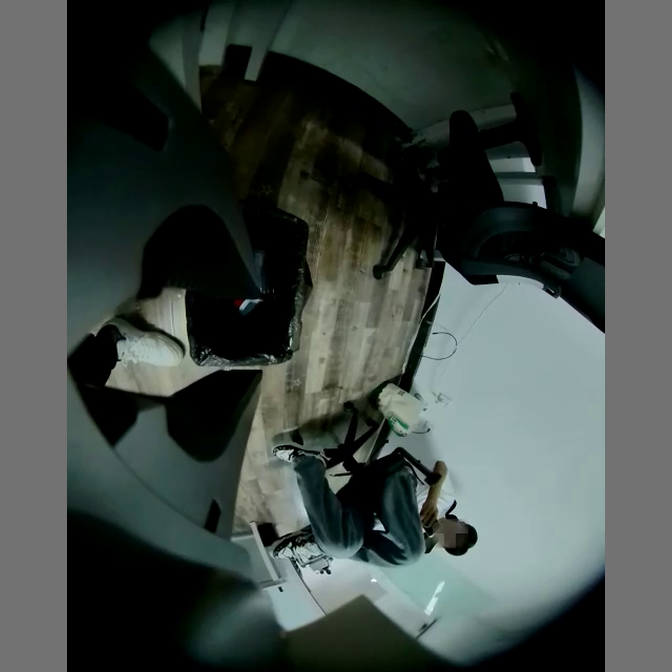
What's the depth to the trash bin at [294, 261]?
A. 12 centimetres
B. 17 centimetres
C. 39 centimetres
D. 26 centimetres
D
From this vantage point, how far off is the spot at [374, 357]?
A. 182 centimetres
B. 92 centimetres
B
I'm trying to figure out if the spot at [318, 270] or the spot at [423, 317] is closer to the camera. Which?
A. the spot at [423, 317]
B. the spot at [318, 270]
B
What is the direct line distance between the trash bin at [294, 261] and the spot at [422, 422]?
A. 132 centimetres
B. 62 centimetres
A
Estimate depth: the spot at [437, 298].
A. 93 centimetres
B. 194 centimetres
A
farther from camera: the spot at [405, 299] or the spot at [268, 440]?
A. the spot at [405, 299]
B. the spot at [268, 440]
A
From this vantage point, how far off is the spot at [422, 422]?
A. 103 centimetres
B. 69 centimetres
A
